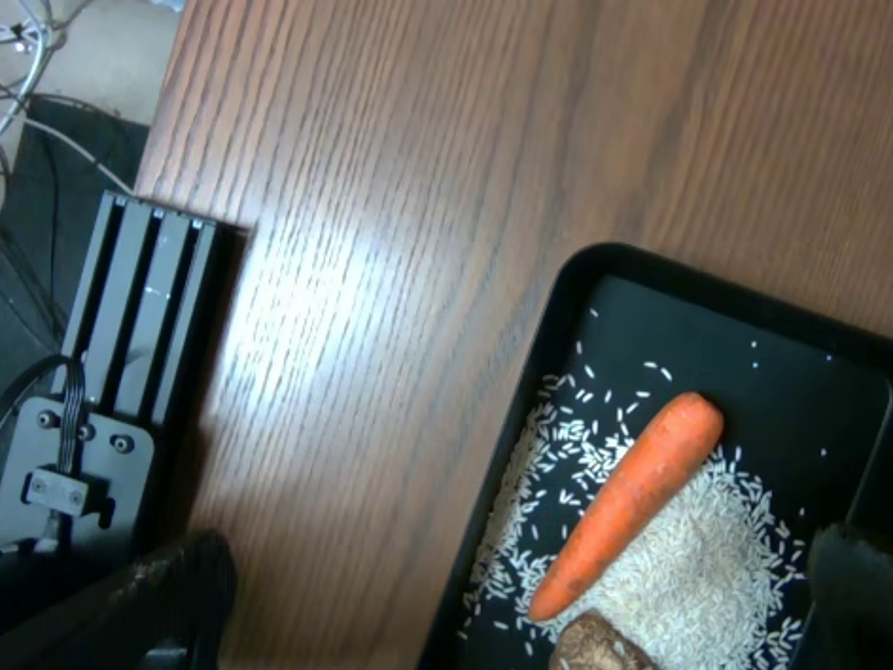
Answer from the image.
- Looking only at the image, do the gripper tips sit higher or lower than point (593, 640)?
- Higher
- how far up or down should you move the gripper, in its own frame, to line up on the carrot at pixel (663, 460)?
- Down: 3.9 inches
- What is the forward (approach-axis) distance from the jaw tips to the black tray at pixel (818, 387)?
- 7.4 inches
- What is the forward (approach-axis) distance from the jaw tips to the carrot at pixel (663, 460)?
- 6.2 inches
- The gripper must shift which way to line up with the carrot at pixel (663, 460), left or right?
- Right
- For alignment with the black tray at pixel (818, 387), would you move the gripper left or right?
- Right
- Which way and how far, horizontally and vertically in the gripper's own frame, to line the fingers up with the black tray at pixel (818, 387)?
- Right: 5.7 inches; down: 3.1 inches
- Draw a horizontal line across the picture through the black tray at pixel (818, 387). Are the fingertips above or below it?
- Below
